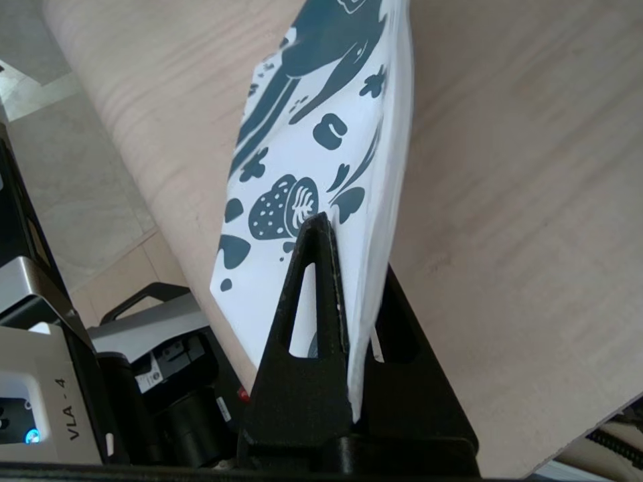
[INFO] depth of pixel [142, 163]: 0.265m
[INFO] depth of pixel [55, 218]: 1.324m
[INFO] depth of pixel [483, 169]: 0.207m
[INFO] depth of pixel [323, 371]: 0.079m
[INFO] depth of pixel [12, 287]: 0.445m
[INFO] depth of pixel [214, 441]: 0.745m
